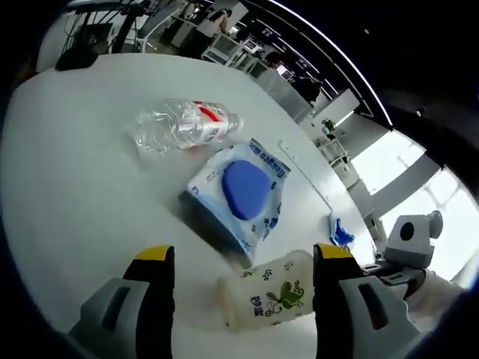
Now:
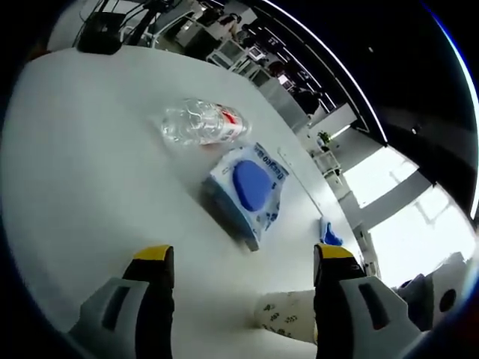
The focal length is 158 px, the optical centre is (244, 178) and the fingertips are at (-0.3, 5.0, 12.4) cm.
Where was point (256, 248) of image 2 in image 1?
[249, 266]
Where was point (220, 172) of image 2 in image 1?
[204, 179]
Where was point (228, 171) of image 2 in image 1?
[215, 176]
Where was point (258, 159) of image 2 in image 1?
[254, 157]
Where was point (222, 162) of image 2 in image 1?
[207, 167]
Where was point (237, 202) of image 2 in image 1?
[227, 212]
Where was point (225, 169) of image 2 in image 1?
[211, 174]
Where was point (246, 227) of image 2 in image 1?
[235, 244]
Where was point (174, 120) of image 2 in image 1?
[146, 127]
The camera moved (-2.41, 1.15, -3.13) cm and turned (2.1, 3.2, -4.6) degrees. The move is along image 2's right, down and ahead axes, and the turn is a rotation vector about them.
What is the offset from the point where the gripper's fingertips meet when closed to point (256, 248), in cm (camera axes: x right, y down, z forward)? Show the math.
In image 1: (249, 266)
Lens distortion: too large to triangulate
Estimated depth ≈ 16.9 cm
Right of the camera ≈ 1.4 cm
Down from the camera ≈ 8.1 cm
From the fingertips = (right, down, depth) − fingertips = (1.4, 8.1, 16.9) − (-0.3, 5.0, 12.4) = (1.7, 3.1, 4.5) cm
Would the fingertips close on that exact spot? no
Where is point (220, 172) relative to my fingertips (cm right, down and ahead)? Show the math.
In image 1: (204, 179)
Lens distortion: small
With the camera's turn undone = (204, 179) rotated by (-2.1, -3.2, 4.6) degrees = (194, 181)
Shift in x = 194 − 220 = -26 px
Pixels from centre = 194 − 244 = -50 px
Depth = (focal length × move right − pixels from centre × move ahead) ÷ shift = (158 × (-2.41) − (-50) × (-3.13)) ÷ (-26) = (-380.78 − 156.5) ÷ (-26) = -537.28 ÷ (-26) = 20.7 cm
Right of the camera = (x − centre x) × depth ÷ focal length = (220 − 244) × 20.7 ÷ 158 = -3.1 cm
Down from the camera = (y − centre y) × depth ÷ focal length = (172 − 178) × 20.7 ÷ 158 = -0.8 cm
From the fingertips = (right, down, depth) − fingertips = (-3.1, -0.8, 20.7) − (-0.3, 5.0, 12.4) = (-2.8, -5.8, 8.3) cm
Would the fingertips close on that exact spot? no
